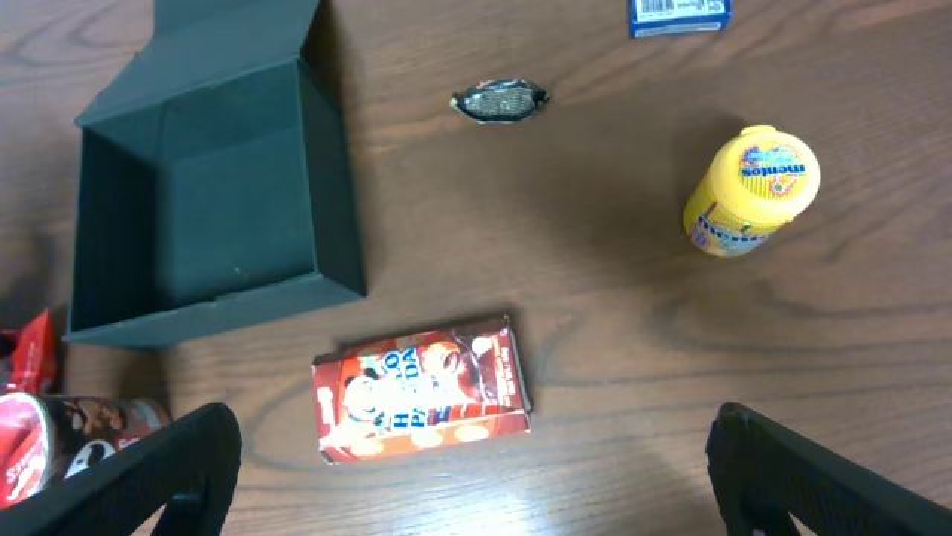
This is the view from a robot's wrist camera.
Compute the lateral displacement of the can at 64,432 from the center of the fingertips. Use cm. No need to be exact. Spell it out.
Left twenty-six centimetres
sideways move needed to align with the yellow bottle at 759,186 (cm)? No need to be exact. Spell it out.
Right sixteen centimetres
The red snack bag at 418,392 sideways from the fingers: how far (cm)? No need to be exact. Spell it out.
Left four centimetres
